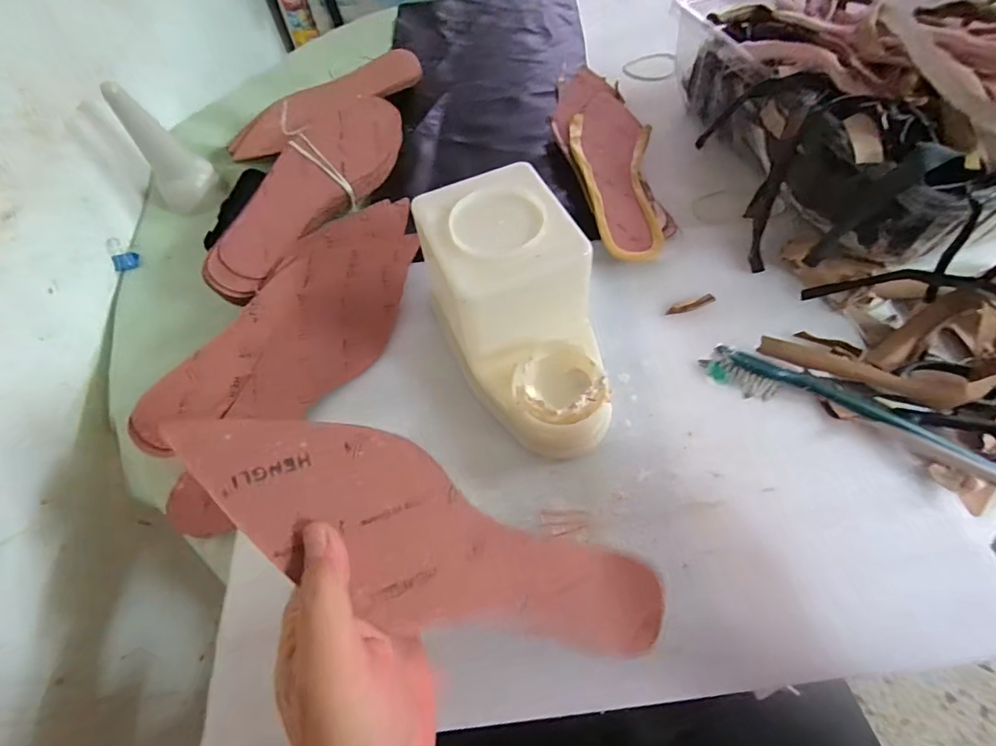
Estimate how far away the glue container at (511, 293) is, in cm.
35.9
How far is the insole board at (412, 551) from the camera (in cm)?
25.0
